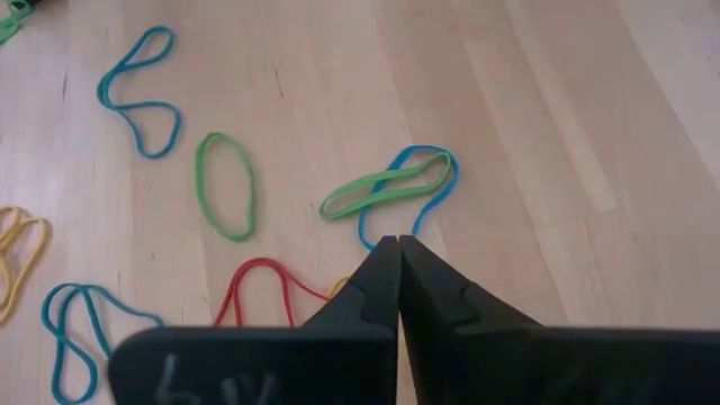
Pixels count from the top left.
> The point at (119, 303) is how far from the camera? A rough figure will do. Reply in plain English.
I'd say 22 cm.
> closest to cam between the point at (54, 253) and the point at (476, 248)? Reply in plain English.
the point at (476, 248)
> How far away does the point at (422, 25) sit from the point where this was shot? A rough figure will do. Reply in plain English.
Roughly 24 cm.
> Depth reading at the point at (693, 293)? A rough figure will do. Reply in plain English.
About 18 cm from the camera.
